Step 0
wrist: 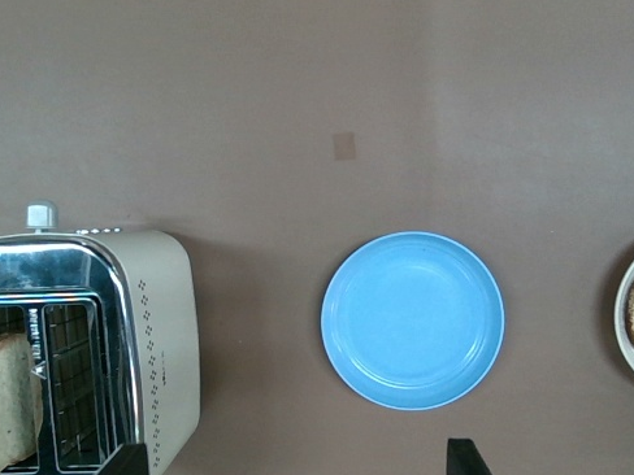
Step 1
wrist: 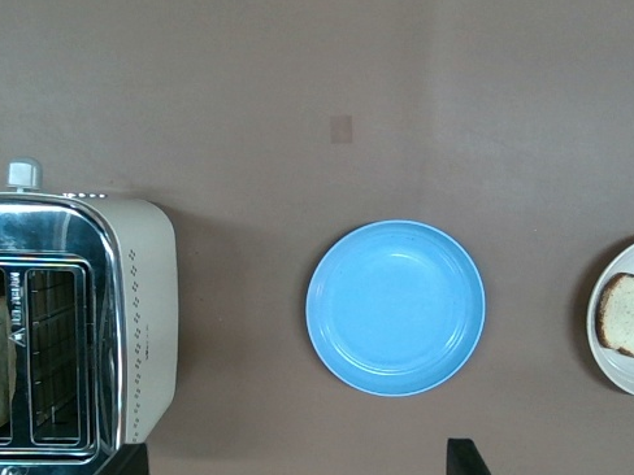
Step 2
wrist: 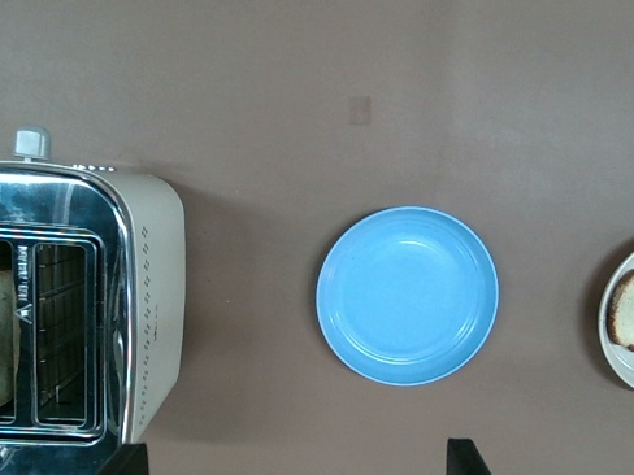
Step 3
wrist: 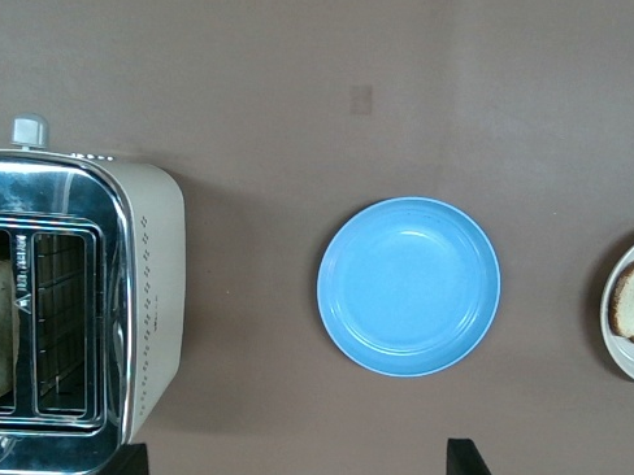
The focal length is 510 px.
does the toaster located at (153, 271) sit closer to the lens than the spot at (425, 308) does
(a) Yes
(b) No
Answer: a
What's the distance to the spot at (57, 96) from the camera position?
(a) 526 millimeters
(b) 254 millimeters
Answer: a
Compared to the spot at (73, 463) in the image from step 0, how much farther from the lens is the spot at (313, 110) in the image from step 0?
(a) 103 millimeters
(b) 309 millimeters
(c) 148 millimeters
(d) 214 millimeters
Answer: c
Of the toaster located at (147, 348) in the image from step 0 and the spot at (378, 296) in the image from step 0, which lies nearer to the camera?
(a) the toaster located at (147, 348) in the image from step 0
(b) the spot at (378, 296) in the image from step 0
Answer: a
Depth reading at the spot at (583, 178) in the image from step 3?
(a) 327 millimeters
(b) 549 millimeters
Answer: b
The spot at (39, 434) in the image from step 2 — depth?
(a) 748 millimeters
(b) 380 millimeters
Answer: b
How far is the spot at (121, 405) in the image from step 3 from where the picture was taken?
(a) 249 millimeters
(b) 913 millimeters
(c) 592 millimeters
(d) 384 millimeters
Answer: d
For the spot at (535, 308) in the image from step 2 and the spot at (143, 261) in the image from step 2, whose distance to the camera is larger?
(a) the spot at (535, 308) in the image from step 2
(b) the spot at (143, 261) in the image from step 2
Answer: a
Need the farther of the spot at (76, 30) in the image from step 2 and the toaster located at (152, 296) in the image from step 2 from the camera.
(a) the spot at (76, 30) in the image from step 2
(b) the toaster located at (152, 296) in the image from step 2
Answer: a
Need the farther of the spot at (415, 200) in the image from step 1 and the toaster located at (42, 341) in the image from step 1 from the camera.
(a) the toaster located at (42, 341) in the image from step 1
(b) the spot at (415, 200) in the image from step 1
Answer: b
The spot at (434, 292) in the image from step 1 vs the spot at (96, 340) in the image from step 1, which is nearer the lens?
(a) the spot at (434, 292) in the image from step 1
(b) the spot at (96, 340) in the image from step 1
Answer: b
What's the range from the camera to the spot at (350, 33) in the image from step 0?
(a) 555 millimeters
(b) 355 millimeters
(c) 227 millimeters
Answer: a
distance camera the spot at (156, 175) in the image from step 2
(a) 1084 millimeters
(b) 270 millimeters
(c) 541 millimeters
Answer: c
